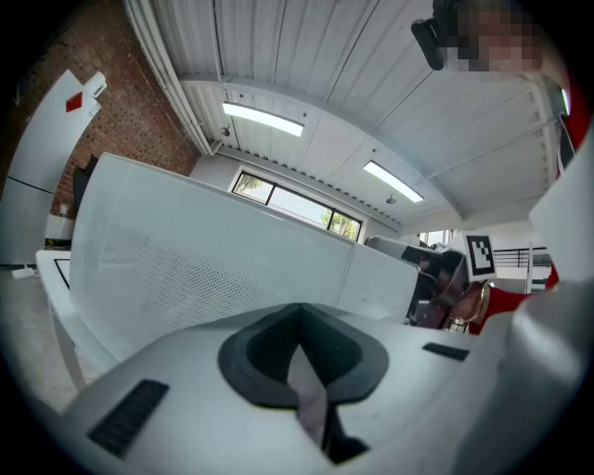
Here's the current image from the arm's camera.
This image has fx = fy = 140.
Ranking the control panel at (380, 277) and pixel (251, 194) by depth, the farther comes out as pixel (251, 194).
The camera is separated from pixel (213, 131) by 2.3 m.
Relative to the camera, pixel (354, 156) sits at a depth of 2.0 m.
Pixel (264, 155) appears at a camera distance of 2.8 m.
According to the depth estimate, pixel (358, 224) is 3.7 m from the camera.
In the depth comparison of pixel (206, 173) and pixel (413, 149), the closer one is pixel (413, 149).
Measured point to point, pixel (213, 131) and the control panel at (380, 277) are 3.6 m apart.
